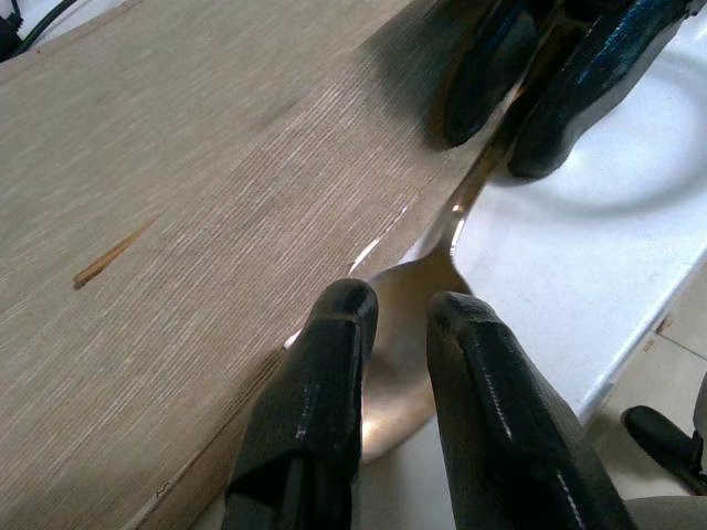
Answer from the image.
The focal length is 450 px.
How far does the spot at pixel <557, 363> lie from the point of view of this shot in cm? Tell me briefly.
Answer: Somewhere near 12.0 centimeters.
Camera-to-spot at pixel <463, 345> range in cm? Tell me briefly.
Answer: It's 7.4 centimeters away.
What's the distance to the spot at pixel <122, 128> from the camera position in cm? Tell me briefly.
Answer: Somewhere near 22.3 centimeters.
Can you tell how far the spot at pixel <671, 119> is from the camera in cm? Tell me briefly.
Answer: It's 15.3 centimeters away.
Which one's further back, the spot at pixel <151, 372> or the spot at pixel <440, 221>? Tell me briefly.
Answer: The spot at pixel <440, 221>, by depth.
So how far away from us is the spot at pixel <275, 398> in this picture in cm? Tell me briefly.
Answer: 6.6 centimeters.
